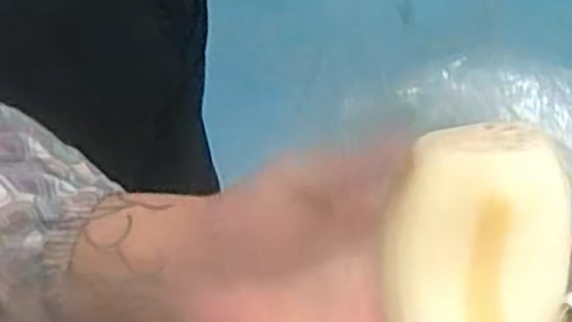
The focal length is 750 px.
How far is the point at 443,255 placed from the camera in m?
0.285

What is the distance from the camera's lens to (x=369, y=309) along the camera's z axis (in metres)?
0.341

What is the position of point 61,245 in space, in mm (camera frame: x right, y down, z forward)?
(-98, 39, 355)

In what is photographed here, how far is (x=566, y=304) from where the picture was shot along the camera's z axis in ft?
0.970

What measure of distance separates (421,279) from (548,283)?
5.1cm

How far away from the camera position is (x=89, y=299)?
1.166 feet

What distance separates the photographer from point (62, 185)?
0.368 metres

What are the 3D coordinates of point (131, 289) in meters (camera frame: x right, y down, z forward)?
(-0.068, 0.059, 0.350)

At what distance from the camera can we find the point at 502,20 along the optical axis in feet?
2.792

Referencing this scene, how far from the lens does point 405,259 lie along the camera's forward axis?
11.45 inches

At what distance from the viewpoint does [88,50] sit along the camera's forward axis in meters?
0.484

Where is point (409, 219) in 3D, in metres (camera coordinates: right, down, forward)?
(0.048, 0.023, 0.288)

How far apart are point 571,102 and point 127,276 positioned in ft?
1.567

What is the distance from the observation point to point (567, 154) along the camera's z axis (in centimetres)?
66.1
